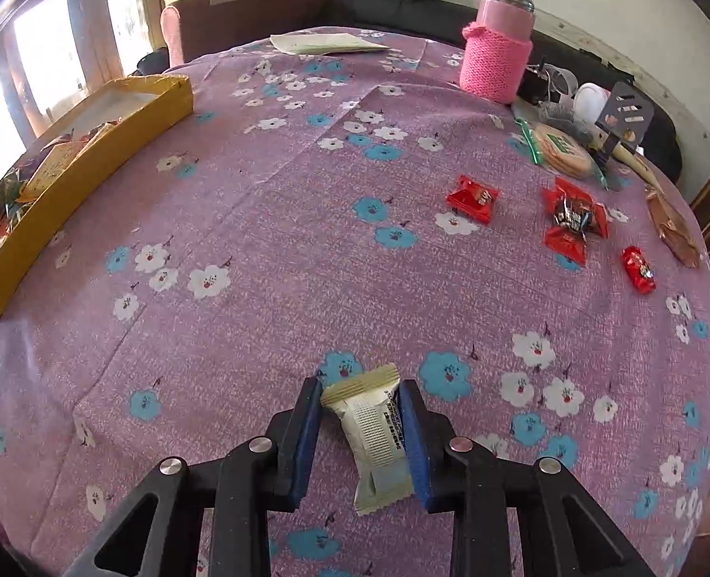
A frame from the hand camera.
Seen from the camera, the point at (115, 213) lies further off than the point at (439, 465) by about 12 cm.
The range from the camera to the point at (226, 276) is 15 cm.
From the camera's viewpoint, the closer of the point at (334, 501) and the point at (105, 306) is the point at (334, 501).
The picture puts the point at (613, 253) at a depth of 18 cm.
The point at (259, 242) lies at roughly 17 cm from the camera.
The Euclidean distance from the point at (115, 213) to the point at (259, 242) measures 14 cm.
